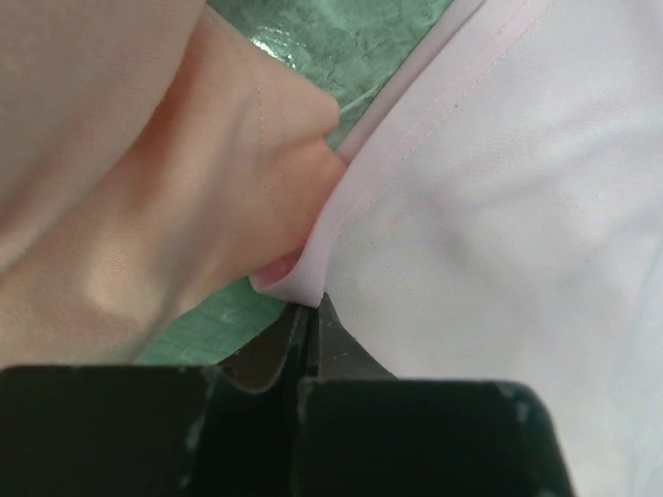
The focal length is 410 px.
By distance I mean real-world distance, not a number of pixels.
How far is the spot at x=427, y=187 to the spot at x=266, y=242? Tell me briefly.
=> Roughly 2.4 inches in a straight line.
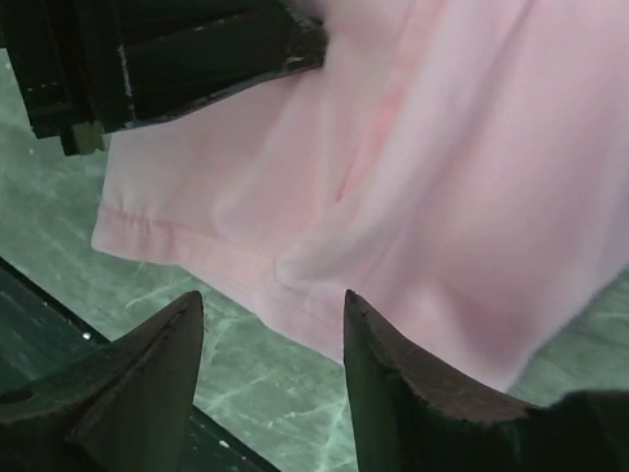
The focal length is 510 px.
How far is the spot at x=313, y=90 to the spot at x=59, y=235? Tell me briefly.
=> Roughly 6.9 inches in a straight line.
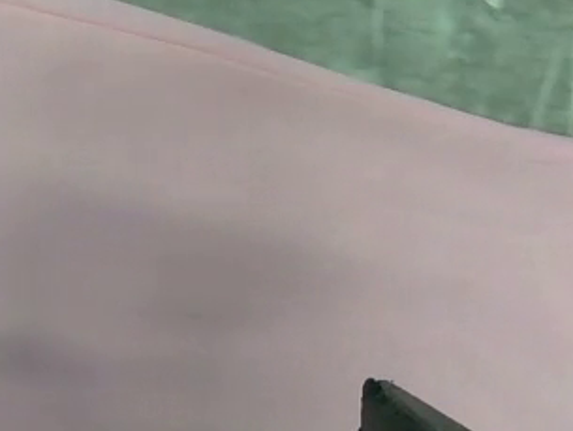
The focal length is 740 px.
How far is the spot at x=170, y=79 to the spot at x=203, y=215? Tell me briefly.
=> Roughly 1.8 inches in a straight line.
